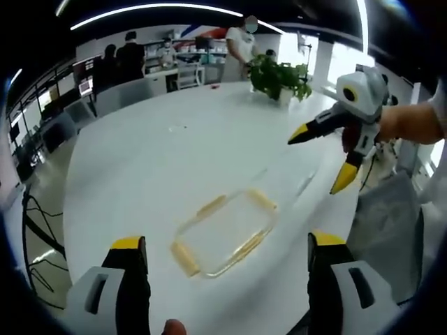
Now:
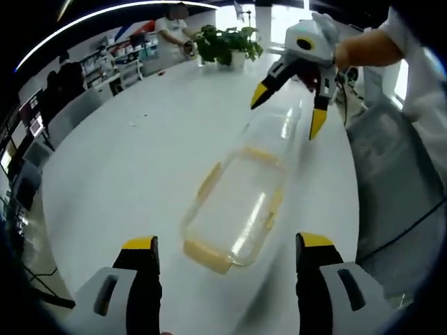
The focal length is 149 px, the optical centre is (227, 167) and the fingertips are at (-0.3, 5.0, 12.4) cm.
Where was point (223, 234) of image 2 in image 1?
[203, 250]
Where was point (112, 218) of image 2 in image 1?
[126, 204]
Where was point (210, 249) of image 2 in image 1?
[188, 255]
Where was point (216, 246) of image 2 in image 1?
[193, 255]
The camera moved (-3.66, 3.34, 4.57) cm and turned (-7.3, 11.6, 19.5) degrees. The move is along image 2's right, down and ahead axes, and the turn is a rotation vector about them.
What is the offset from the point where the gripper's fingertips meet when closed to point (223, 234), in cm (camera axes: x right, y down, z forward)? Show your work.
In image 1: (203, 250)
Lens distortion: large, but it mostly cancels out here
Without the rotation = (203, 250) rotated by (7.3, -11.6, -19.5) degrees = (200, 237)
Parallax in x = 200 - 223 = -23 px
Pixels from centre = 200 - 227 = -27 px
Depth = (focal length * move right - pixels from centre * move ahead) / parallax = (149 * (-3.66) - (-27) * 4.57) / (-23) = (-545.34 - (-123.39)) / (-23) = -421.95 / (-23) = 18.3 cm
Right of the camera ≈ -0.5 cm
Down from the camera ≈ 8.8 cm
Offset = (right, down, depth) - fingertips = (-0.5, 8.8, 18.3) - (-0.3, 5.0, 12.4) = (-0.2, 3.8, 5.9) cm
Would the fingertips close on that exact spot? no
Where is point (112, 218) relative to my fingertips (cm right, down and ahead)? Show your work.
In image 1: (126, 204)
Lens distortion: too large to triangulate
Estimated depth ≈ 19.3 cm
Right of the camera ≈ -20.5 cm
Down from the camera ≈ 8.9 cm
Offset = (right, down, depth) - fingertips = (-20.5, 8.9, 19.3) - (-0.3, 5.0, 12.4) = (-20.2, 3.9, 6.9) cm
Would the fingertips close on that exact spot? no
